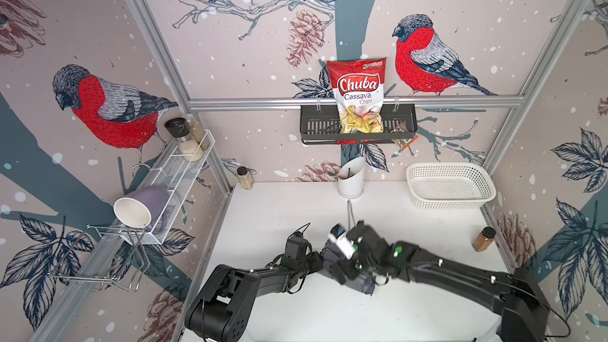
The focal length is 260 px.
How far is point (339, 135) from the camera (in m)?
0.930
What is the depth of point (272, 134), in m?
1.097
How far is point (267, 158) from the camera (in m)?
1.180
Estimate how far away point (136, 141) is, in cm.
74.9
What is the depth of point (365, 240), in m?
0.599
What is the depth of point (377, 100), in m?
0.860
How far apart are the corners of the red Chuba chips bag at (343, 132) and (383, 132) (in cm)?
13.7
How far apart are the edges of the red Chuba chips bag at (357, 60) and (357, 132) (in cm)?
21.4
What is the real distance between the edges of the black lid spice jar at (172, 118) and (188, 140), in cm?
8.0
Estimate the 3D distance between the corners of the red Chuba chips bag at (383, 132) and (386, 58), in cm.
22.1
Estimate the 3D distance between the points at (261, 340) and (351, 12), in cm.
102.8
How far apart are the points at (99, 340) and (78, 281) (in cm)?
18.6
